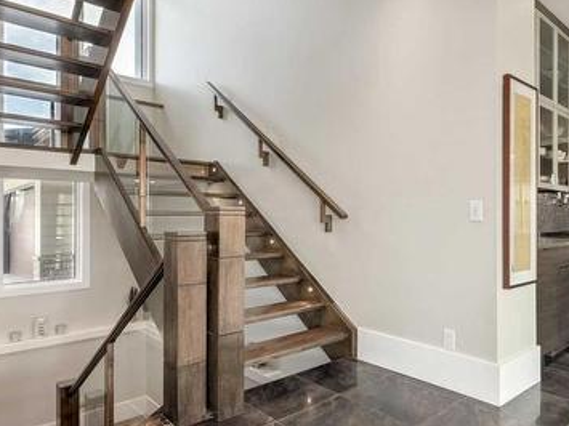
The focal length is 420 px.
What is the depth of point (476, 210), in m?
2.516
